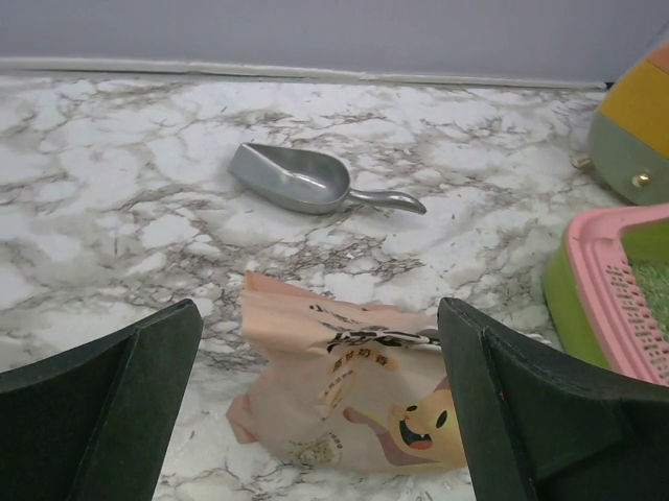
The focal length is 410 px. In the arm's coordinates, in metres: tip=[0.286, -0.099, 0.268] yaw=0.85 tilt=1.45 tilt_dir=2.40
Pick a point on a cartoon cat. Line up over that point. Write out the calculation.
Cartoon cat: at (419, 433)
Spot straight below the gripper: (277, 405)
Offset right in the picture ≈ 0.102 m
Offset up in the picture ≈ -0.014 m
Picture right, in the arm's axes = (cos(yaw), sin(yaw)) = (cos(0.85), sin(0.85)) = (0.660, 0.751)
Picture up, in the arm's axes = (-sin(yaw), cos(yaw)) = (-0.751, 0.660)
Move = offset right × picture right + offset up × picture up = 0.102 × (0.660, 0.751) + (-0.014) × (-0.751, 0.660) = (0.078, 0.067) m
Goal = tip + move = (0.286, -0.099) + (0.078, 0.067) = (0.364, -0.032) m
Distance to move = √(0.078² + 0.067²) = 0.103 m
Lined up to begin with (within 0.02 m)? 0.103 ≥ 0.02, so no
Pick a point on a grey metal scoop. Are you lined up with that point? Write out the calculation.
Grey metal scoop: at (305, 182)
Spot straight below the gripper: (277, 405)
Offset right in the picture ≈ 0.022 m
Offset up in the picture ≈ 0.292 m
Picture right, in the arm's axes = (cos(yaw), sin(yaw)) = (cos(0.85), sin(0.85)) = (0.660, 0.751)
Picture up, in the arm's axes = (-sin(yaw), cos(yaw)) = (-0.751, 0.660)
Move = offset right × picture right + offset up × picture up = 0.022 × (0.660, 0.751) + 0.292 × (-0.751, 0.660) = (-0.205, 0.209) m
Goal = tip + move = (0.286, -0.099) + (-0.205, 0.209) = (0.081, 0.110) m
Distance to move = √((-0.205)² + 0.209²) = 0.293 m
Lined up (within 0.02 m)? 0.293 ≥ 0.02, so no
